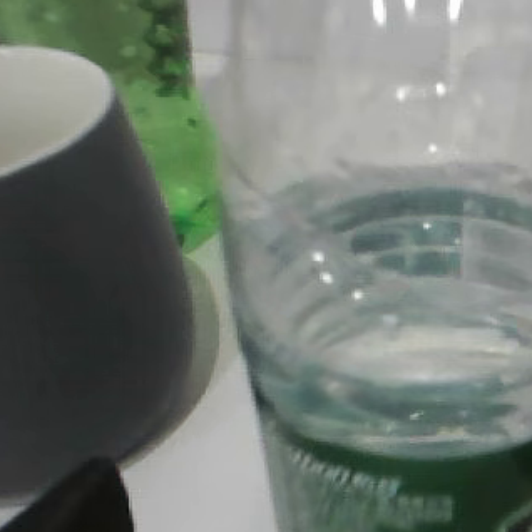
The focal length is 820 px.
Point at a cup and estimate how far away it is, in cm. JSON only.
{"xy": [20, 327], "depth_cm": 16.8}
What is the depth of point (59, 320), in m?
0.17
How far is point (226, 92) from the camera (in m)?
0.38
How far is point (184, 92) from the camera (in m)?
0.26
